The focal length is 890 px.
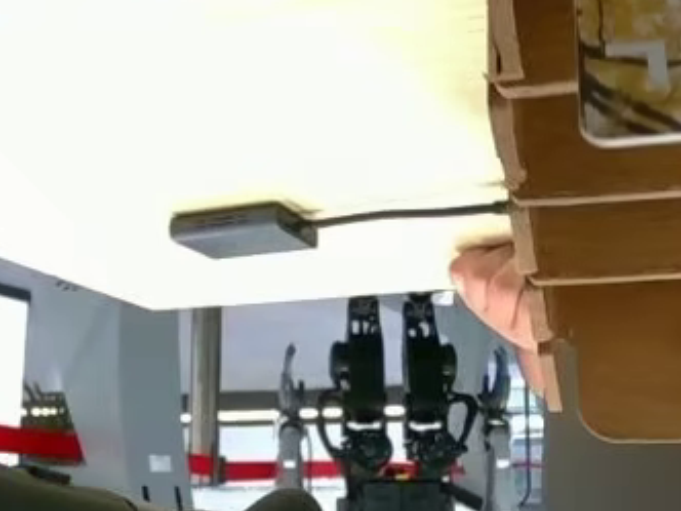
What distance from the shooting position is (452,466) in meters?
2.342

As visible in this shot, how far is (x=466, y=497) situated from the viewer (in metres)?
2.393

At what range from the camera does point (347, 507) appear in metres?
2.278

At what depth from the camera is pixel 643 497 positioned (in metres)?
0.299

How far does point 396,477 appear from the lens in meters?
2.279

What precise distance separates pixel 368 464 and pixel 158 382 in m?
0.851

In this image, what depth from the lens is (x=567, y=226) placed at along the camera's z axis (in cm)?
17.3

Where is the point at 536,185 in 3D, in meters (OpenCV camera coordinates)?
(0.034, -0.012, 0.153)

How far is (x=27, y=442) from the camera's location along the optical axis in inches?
58.94

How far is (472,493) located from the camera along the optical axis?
7.845 feet

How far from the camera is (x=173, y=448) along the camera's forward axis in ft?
5.248

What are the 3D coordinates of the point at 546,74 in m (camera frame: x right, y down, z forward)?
(0.032, -0.028, 0.137)

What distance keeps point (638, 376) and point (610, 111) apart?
0.131 metres

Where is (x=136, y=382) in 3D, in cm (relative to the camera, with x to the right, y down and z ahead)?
(-34.9, 22.3, 154.9)

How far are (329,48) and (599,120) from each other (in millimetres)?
241
